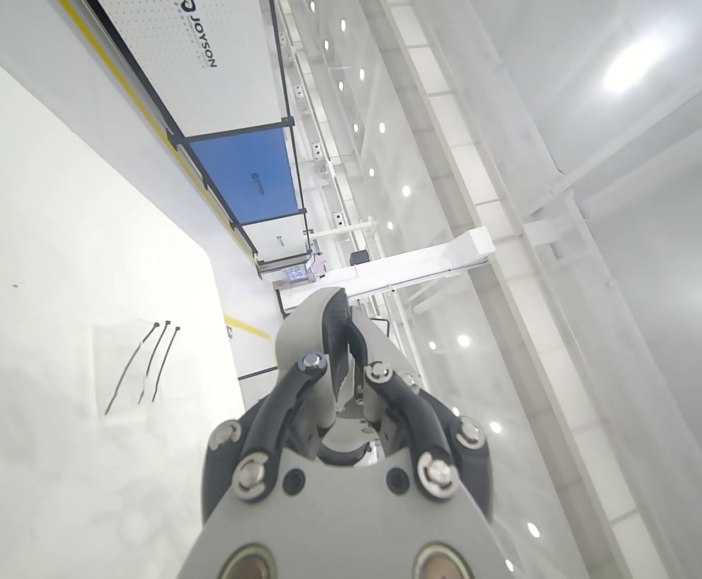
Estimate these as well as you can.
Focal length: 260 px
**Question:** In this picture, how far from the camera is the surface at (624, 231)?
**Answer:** 2.97m.

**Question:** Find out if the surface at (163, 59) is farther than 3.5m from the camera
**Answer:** No.

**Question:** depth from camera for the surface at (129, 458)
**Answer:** 0.26m.

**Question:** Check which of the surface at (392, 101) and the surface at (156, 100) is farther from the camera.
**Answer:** The surface at (392, 101).

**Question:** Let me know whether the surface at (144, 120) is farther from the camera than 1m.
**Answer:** Yes.

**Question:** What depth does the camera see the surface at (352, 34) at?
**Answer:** 5.80m.

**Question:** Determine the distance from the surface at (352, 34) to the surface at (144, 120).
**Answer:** 6.82m.

